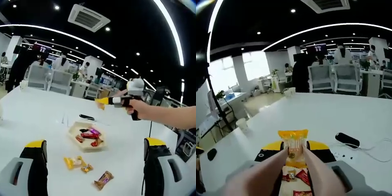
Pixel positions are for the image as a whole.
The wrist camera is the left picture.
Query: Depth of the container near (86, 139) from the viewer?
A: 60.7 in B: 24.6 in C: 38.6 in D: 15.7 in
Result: D
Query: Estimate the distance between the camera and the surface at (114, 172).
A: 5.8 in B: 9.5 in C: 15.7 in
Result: B
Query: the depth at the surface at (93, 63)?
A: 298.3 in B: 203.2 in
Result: B
